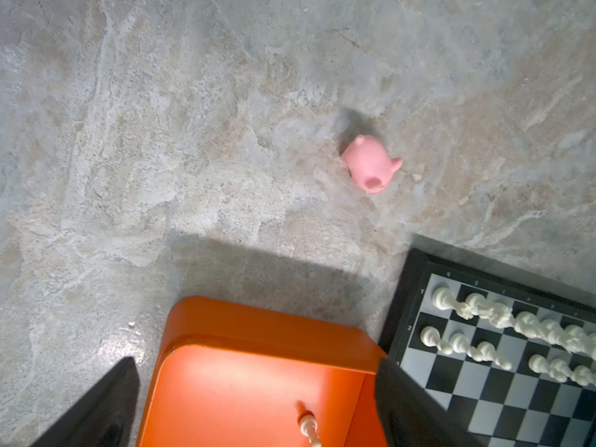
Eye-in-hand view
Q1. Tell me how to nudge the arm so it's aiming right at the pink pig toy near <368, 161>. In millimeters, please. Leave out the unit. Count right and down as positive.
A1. (+86, -20)

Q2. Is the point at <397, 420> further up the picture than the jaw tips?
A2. no

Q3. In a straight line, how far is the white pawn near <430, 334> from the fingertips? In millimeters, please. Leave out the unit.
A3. 220

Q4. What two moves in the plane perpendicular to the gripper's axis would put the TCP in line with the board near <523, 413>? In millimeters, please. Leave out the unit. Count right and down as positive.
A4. (+271, +213)

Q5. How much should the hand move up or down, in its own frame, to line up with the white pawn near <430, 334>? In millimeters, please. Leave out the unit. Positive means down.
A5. +114

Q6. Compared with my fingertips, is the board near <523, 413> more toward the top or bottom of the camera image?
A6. bottom

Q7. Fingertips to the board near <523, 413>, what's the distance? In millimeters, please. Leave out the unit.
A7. 360

